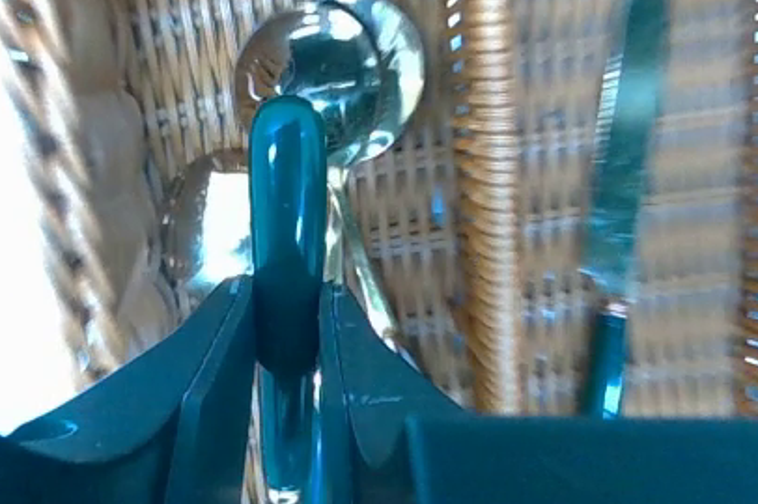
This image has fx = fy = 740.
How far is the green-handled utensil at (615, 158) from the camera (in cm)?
21.3
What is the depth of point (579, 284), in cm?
22.2
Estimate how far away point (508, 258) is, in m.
0.163
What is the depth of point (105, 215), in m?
0.172
